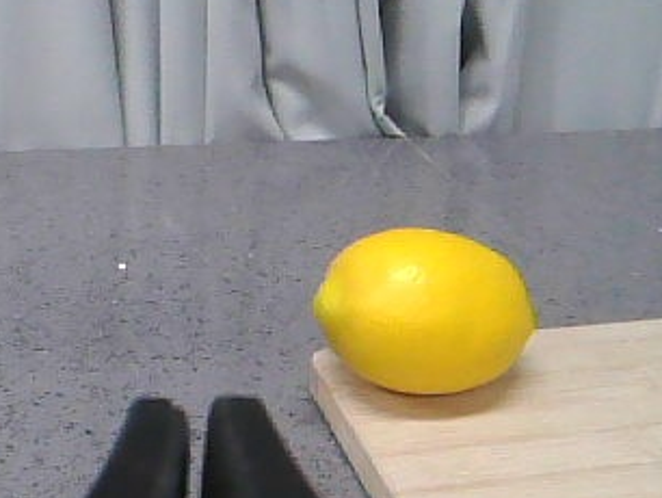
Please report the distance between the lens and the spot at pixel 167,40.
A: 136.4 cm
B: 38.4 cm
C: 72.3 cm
C
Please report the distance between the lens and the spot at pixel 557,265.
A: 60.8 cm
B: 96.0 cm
A
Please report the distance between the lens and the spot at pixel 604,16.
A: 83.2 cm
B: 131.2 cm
A
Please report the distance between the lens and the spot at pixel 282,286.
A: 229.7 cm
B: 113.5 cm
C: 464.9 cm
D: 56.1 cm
D
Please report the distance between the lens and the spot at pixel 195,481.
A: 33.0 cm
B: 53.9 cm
A
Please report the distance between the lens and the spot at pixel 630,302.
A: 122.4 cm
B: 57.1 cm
B
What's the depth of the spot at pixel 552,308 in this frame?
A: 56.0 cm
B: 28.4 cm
A
